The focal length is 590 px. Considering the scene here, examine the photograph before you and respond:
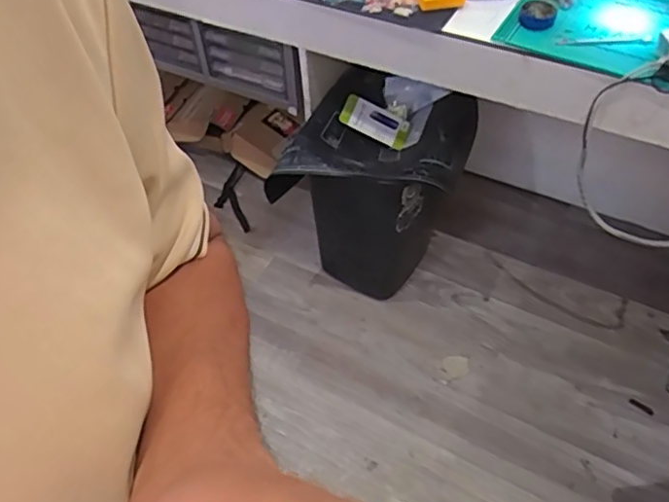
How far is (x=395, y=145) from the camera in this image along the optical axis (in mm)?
1316

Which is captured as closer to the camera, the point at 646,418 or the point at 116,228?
the point at 116,228

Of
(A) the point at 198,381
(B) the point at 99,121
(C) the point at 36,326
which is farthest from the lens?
(A) the point at 198,381

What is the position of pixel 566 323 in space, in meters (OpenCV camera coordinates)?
(0.593, 0.186, 1.514)

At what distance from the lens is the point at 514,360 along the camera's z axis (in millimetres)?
1460

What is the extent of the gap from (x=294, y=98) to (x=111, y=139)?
1.231m

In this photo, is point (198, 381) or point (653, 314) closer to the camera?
point (198, 381)

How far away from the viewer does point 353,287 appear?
1.592 metres

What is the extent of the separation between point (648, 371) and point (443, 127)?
30.47 inches

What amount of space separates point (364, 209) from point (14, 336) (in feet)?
4.008

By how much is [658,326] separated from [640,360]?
0.365 feet

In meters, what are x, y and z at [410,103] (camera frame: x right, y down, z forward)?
(0.174, -0.337, 1.361)

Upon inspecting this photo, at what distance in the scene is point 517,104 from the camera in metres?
1.005

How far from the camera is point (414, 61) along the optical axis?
105.3 cm

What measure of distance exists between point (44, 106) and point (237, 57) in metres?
1.286

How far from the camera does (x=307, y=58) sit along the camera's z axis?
117.4 centimetres

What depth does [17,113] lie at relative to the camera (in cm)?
18.9

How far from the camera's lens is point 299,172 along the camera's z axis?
124.0cm

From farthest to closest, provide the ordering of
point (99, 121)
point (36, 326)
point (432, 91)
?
point (432, 91), point (99, 121), point (36, 326)

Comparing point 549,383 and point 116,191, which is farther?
point 549,383

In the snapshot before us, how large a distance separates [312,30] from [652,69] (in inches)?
23.09

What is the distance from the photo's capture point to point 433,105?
4.378 feet

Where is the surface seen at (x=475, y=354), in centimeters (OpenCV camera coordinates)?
(35.6, 26.1, 148.2)
